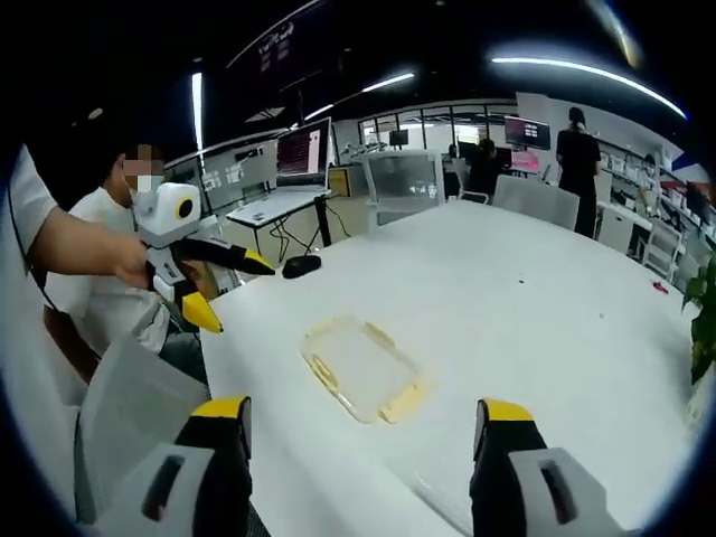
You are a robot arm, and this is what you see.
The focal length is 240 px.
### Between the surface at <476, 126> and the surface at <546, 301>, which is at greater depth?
the surface at <476, 126>

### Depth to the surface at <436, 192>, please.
~118.0 centimetres

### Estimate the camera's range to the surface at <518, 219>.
~71.5 centimetres

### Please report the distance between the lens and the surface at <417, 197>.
~123.4 centimetres

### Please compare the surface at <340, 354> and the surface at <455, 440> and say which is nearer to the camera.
the surface at <455, 440>

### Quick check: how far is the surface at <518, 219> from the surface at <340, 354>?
~80.9 centimetres

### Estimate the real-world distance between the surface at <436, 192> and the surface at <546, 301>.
~99.5 centimetres

